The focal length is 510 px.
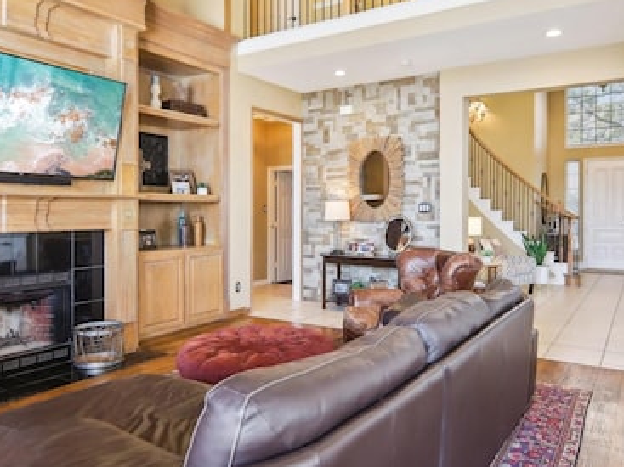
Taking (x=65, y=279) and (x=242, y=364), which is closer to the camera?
(x=242, y=364)

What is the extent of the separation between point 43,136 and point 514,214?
24.5ft

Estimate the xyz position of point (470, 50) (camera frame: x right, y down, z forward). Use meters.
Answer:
(1.55, -1.79, 4.82)

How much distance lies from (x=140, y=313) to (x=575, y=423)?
3.72 m

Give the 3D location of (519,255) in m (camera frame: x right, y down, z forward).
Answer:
(3.21, 0.33, 7.75)

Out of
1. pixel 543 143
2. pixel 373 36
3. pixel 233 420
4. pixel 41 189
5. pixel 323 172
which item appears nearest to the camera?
pixel 233 420

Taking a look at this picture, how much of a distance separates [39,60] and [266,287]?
5.01 metres

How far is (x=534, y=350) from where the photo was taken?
3127 mm

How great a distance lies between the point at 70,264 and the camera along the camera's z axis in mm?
4213

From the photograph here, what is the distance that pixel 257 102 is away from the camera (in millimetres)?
6106

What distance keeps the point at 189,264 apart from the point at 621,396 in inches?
155

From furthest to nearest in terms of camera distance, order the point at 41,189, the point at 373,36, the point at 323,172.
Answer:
1. the point at 323,172
2. the point at 373,36
3. the point at 41,189

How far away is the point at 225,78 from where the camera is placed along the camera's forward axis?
567 centimetres

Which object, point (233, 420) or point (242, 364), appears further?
point (242, 364)

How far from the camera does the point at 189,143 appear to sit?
5.84 meters

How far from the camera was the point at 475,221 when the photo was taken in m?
7.25

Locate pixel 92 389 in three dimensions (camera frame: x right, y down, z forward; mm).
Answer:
(-910, 648, 2198)

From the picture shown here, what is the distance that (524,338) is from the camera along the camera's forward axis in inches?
111

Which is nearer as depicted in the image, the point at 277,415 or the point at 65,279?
the point at 277,415

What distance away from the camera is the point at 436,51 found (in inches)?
193

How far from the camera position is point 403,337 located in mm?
1731

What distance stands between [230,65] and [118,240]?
243 centimetres

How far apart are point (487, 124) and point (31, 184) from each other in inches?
318
